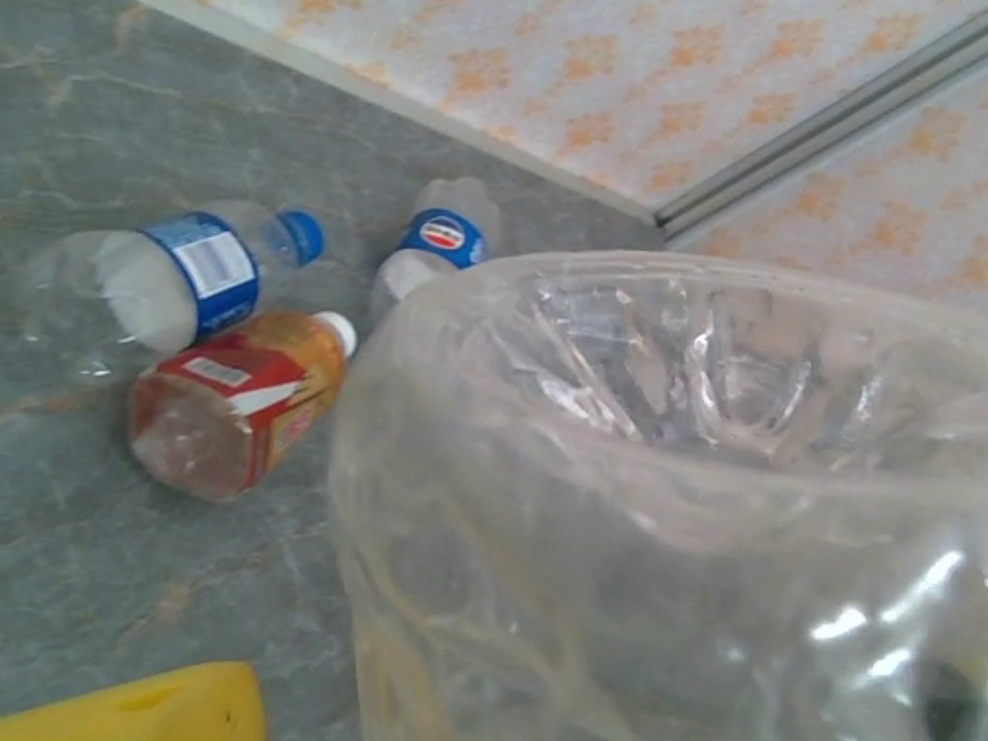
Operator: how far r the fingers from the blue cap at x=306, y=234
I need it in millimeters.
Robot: 384 millimeters.
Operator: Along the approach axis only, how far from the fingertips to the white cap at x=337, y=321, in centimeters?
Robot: 33.4 centimeters.
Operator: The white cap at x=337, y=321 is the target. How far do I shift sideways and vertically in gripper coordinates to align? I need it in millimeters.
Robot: Left by 139 millimeters, then down by 68 millimeters.
